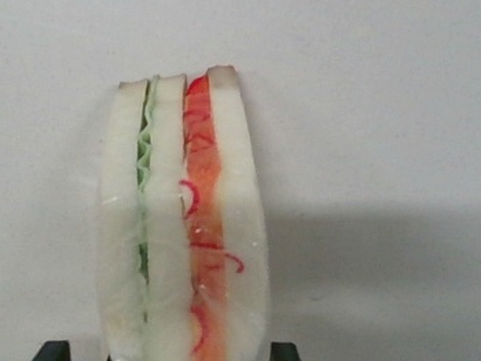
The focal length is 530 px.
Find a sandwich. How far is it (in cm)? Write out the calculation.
Location: (182, 269)
Edge pixels: (97, 297), (269, 287)
Size in the image = √((269 − 97)² + (297 − 287)²) = 172 px
True size ≈ 4.8 cm
Depth = focal length × true size / size in the image = 530 × 4.8 / 172 = 14.8 cm
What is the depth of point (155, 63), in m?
0.21
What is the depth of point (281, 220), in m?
0.22
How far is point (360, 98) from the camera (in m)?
0.21
